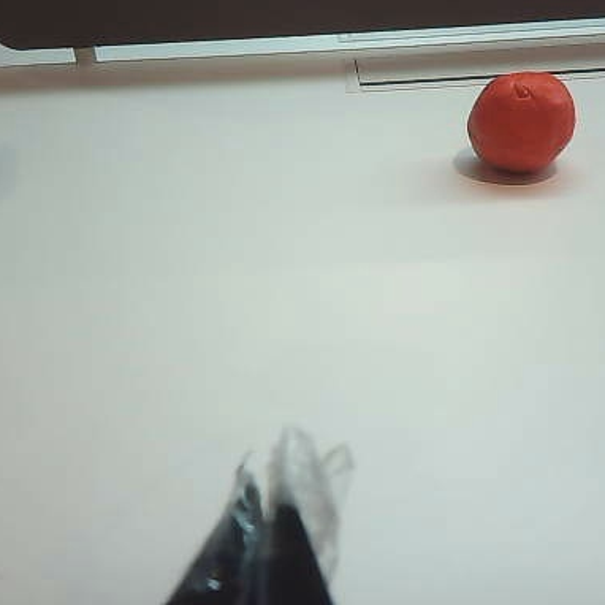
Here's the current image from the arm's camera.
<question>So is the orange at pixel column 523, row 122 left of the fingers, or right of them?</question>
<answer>right</answer>
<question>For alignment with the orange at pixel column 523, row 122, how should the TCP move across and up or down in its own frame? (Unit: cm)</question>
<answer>right: 13.6 cm, then down: 9.8 cm</answer>
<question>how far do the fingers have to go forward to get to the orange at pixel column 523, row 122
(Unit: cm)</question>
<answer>40.6 cm</answer>
